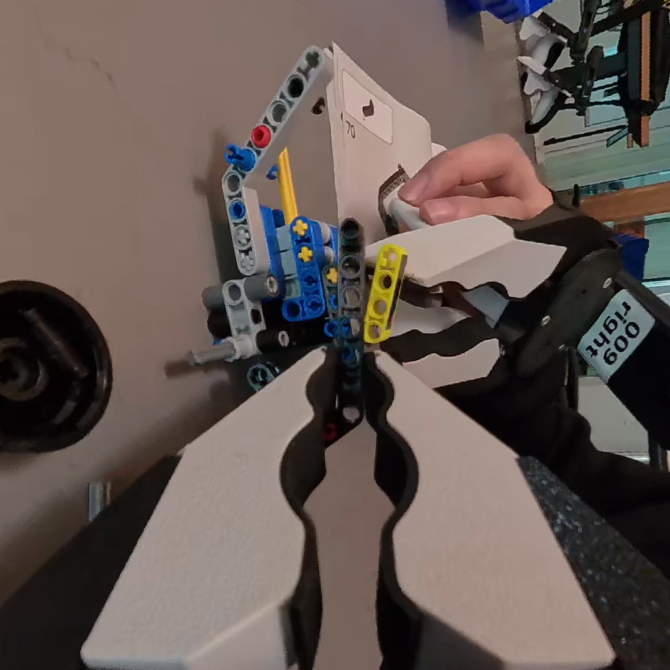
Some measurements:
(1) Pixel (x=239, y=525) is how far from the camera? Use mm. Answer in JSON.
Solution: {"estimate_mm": 79}
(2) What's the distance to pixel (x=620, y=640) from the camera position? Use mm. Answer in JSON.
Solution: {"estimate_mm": 60}
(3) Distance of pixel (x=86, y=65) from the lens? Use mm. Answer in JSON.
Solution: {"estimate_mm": 145}
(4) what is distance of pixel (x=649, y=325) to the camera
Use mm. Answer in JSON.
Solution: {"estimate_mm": 252}
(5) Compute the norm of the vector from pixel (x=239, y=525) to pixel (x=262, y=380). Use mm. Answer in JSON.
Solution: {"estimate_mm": 91}
